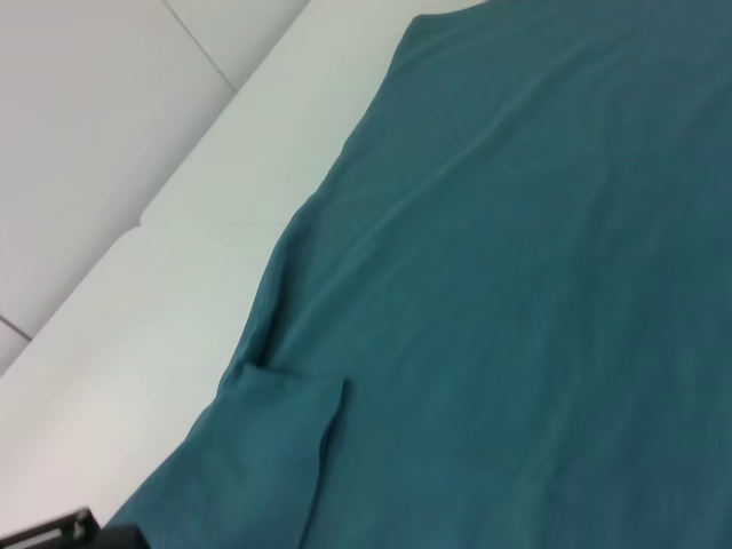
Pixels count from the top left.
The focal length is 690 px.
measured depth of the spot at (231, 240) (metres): 0.606
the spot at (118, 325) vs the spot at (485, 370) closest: spot at (485, 370)
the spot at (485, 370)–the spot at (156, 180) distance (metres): 0.562
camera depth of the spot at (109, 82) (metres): 0.747
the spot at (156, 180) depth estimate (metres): 0.799
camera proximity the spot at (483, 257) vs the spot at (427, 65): spot at (483, 257)
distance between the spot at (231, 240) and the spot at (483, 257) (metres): 0.271
